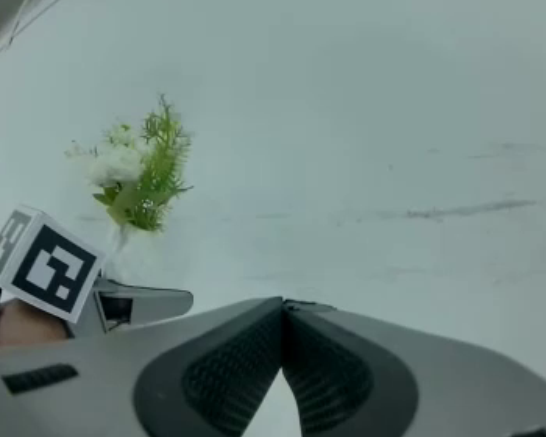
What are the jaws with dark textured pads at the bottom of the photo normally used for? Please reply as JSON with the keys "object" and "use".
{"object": "gripper jaws", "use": "grasping and holding things"}
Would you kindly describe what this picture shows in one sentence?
A gripper with dark textured pads is in front of a pale, lightly marked surface, with white flowers and green leaves at the left near a boxy black-and-white marker.
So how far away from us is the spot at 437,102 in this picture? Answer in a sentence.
That's 388 millimetres.
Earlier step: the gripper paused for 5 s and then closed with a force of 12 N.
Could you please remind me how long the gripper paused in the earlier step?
It paused for 5 s.
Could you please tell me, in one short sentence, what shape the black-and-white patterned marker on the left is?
The marker is square.
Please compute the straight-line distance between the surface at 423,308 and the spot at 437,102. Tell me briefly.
About 413 millimetres apart.
